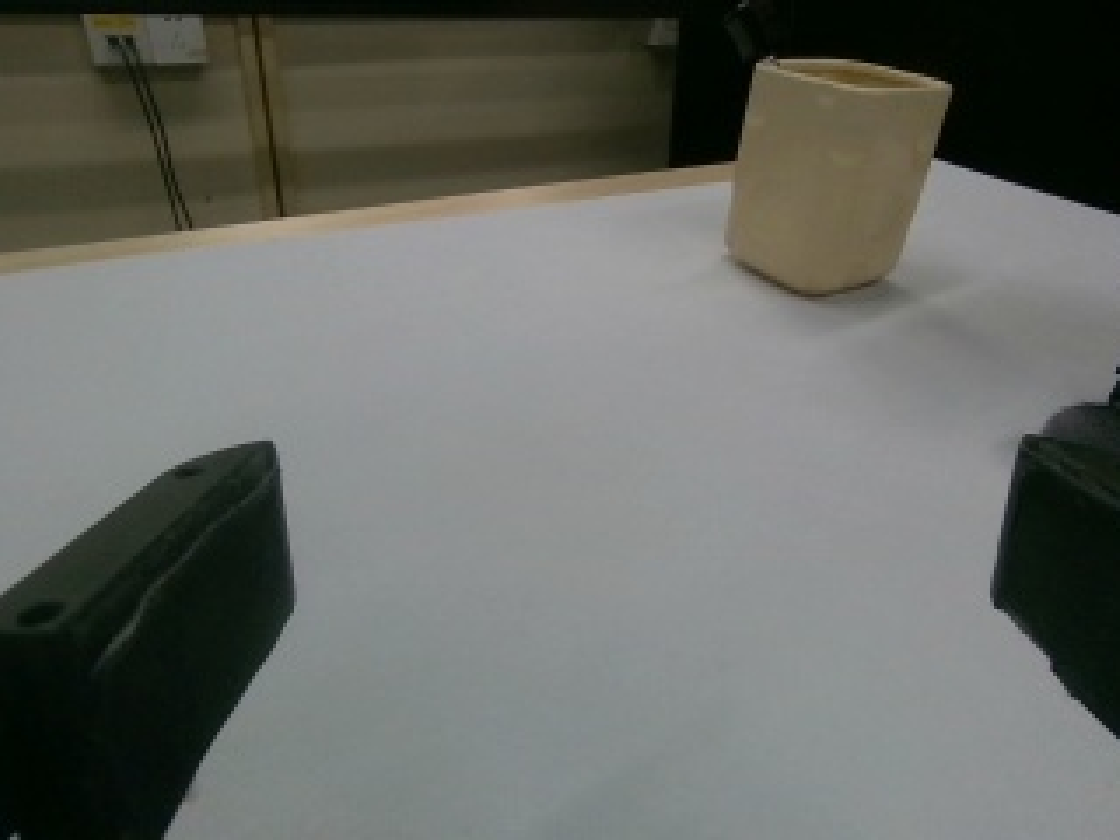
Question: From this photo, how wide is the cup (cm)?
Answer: 10 centimetres

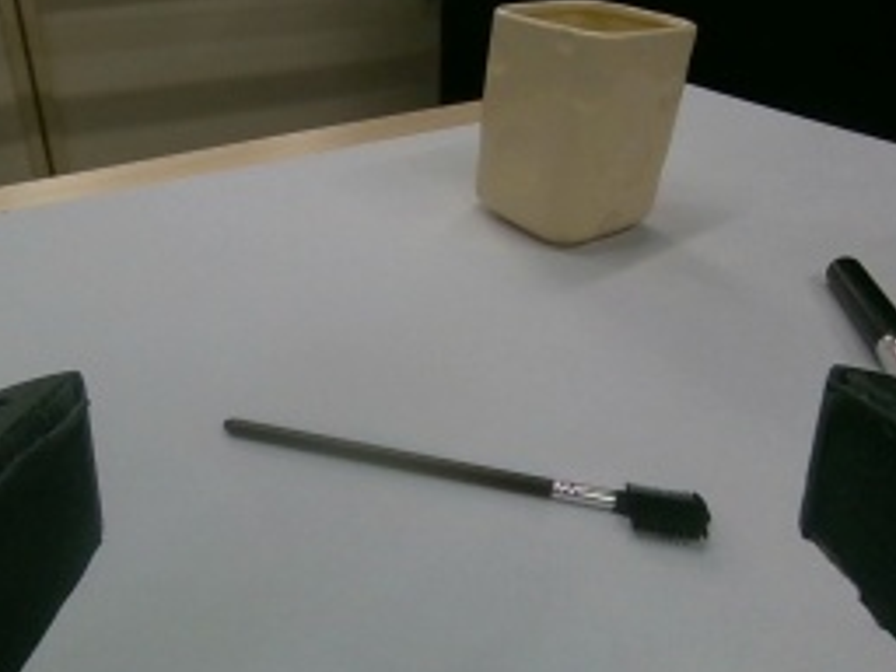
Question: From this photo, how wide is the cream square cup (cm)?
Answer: 10 centimetres

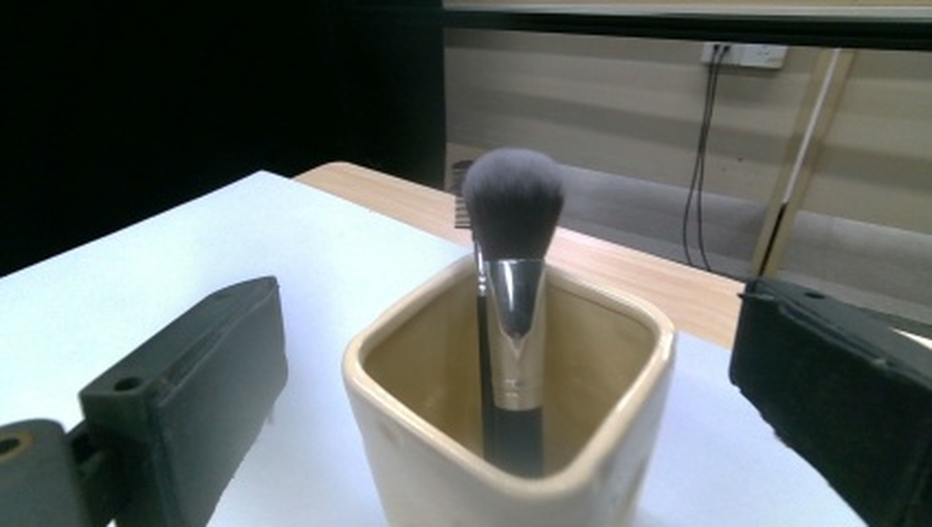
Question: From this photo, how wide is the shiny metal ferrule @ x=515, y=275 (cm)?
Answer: 2 centimetres

